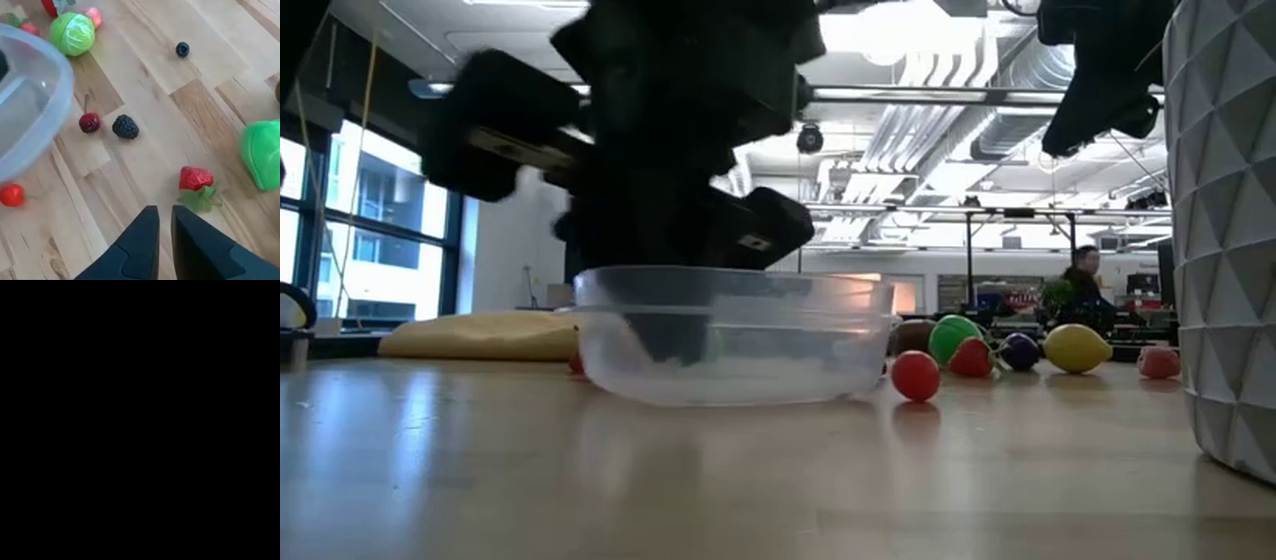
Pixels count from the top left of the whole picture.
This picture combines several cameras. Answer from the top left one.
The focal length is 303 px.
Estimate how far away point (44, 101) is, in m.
0.349
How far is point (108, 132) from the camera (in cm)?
32.3
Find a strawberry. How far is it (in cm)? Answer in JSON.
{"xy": [197, 180], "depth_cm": 26.3}
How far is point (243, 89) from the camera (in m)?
0.314
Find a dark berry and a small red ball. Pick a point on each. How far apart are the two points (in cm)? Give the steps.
Dark berry: pixel (126, 127), depth ≈ 30.4 cm
Small red ball: pixel (10, 194), depth ≈ 30.2 cm
Offset across the image ≈ 13.4 cm
Depth offset = 30.4 - 30.2 = 0.2 cm
Distance = sqrt(offset across the image^2 + depth offset^2) = sqrt(13.4^2 + 0.2^2) = 13.4 cm
